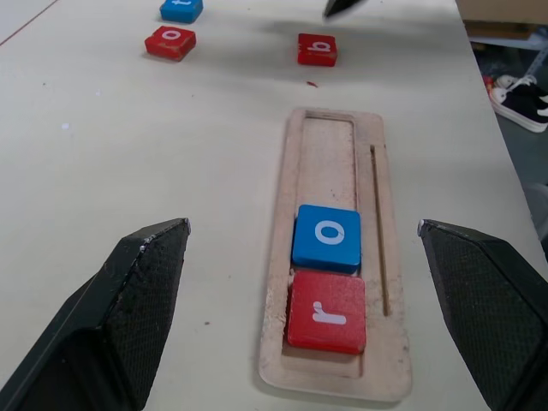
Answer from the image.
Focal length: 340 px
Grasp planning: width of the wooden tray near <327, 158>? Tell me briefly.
Width-wise, the wooden tray near <327, 158> comes in at 6.1 centimeters.
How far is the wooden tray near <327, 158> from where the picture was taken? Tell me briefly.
Seen from the camera, the wooden tray near <327, 158> lies at a depth of 20.3 centimeters.
